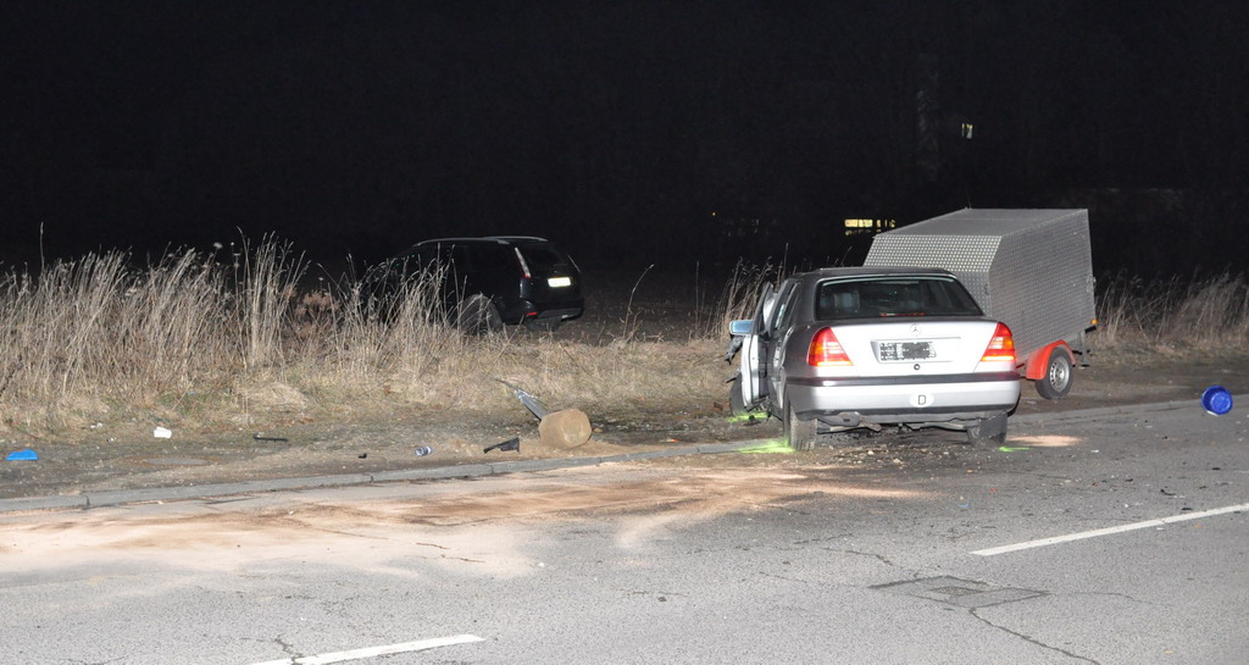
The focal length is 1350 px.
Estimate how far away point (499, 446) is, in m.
11.961
